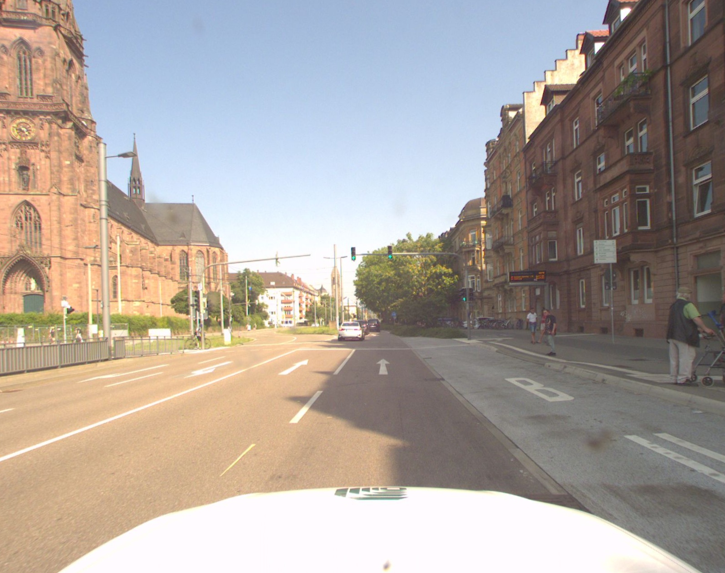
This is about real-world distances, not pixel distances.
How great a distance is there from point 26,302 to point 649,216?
74533mm

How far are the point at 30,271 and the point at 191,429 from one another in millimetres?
73026

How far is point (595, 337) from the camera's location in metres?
22.5

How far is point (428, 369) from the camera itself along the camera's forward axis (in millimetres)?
13376

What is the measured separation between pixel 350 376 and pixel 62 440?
7274mm

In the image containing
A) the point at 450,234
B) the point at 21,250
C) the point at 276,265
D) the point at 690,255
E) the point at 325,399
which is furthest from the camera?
the point at 450,234

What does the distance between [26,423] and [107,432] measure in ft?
7.06

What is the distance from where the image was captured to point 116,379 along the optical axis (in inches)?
516

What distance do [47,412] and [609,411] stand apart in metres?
9.59

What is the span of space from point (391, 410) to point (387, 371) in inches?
228

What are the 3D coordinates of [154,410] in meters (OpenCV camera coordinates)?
(-3.62, 2.15, 7.53)

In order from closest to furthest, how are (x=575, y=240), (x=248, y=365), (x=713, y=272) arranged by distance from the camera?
(x=248, y=365), (x=713, y=272), (x=575, y=240)

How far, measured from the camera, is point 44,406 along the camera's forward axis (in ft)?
28.3

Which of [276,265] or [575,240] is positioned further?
[575,240]

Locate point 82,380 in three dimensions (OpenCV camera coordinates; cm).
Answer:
(-865, 289, 1347)

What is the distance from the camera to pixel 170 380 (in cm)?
1210

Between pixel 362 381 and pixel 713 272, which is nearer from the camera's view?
pixel 362 381

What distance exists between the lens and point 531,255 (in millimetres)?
34219

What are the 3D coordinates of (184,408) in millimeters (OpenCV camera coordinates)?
(-3180, 2166, 7723)

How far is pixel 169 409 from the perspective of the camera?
7.62 metres

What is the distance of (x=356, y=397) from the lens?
8587 mm

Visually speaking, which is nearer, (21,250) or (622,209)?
(622,209)

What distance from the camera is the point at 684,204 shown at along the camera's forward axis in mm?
19194
